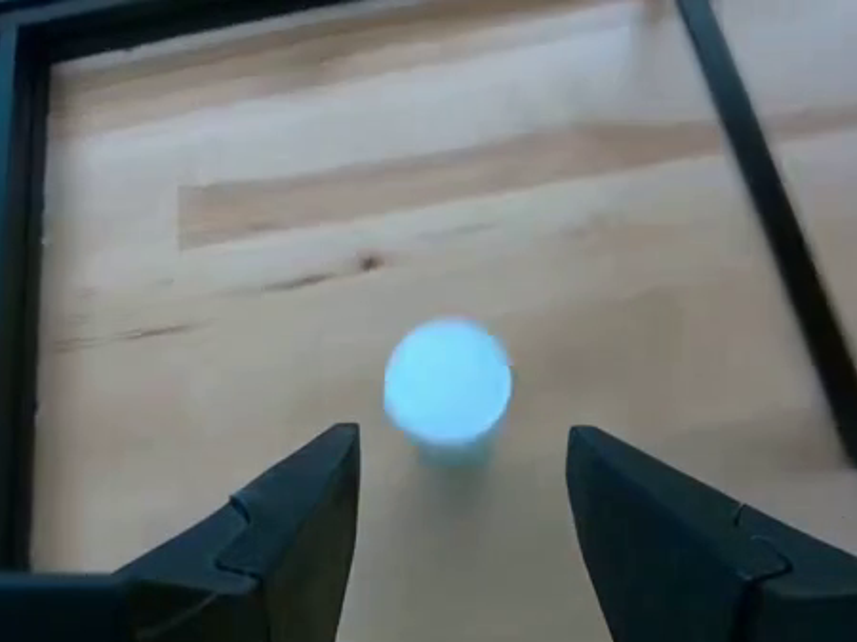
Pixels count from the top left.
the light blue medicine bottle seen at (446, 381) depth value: 14 cm.
